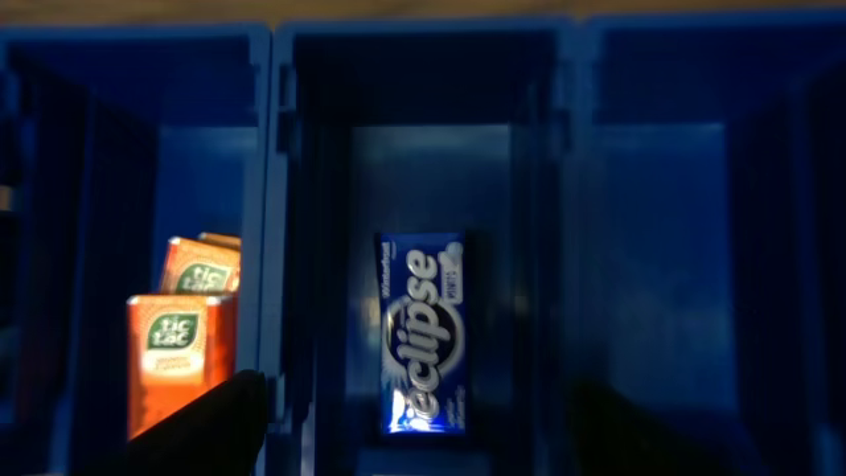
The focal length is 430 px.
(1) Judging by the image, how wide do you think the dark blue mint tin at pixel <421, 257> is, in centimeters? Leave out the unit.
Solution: 3
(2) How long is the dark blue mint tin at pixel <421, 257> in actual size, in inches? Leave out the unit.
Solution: 3
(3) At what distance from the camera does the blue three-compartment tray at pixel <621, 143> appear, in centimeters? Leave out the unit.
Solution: 21
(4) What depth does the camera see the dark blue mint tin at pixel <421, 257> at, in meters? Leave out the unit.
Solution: 0.17
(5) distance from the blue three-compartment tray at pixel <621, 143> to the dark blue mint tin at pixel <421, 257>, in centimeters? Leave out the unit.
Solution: 12
